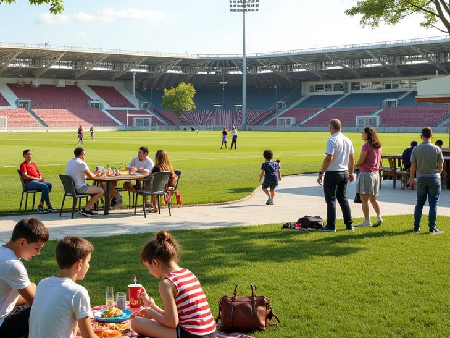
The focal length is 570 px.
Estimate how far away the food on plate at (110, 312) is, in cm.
508.2
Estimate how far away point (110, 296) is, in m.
5.238
